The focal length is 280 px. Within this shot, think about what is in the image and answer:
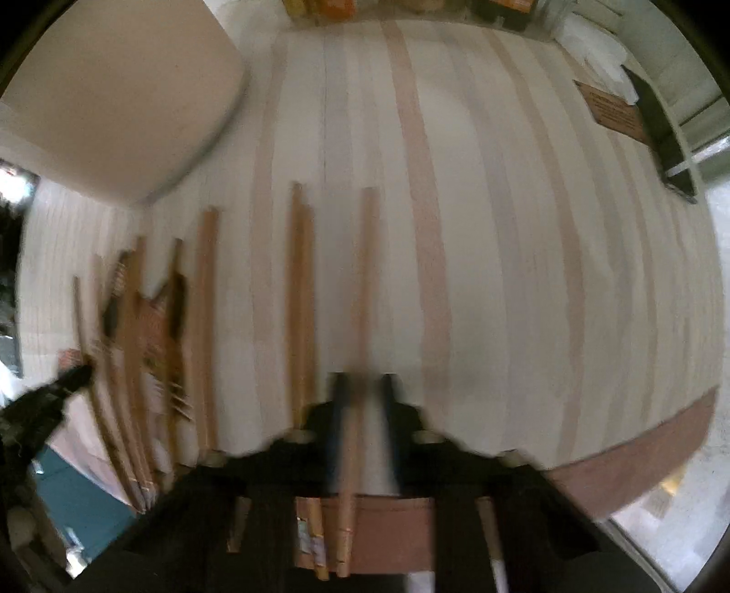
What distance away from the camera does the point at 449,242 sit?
0.121 meters

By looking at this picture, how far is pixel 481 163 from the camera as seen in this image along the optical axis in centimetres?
11.8

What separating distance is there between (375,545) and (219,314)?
158 millimetres

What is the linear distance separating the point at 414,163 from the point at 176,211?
0.138m

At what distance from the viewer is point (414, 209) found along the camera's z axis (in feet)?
0.400

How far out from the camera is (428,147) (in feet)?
0.396

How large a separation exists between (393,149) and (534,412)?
14.9cm

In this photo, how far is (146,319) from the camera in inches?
5.30

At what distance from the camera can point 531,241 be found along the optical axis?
11.7cm

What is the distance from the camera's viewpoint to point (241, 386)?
129mm

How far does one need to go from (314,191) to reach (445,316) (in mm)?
85

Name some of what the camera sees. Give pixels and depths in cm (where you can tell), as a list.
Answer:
- dark tray [657,132]
- single chopstick [365,283]: 12.4 cm

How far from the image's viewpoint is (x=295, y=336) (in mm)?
126

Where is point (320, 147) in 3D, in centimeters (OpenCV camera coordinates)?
(-2.2, -8.3, 12.6)

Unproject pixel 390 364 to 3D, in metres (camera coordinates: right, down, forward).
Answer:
(0.012, 0.024, 0.123)
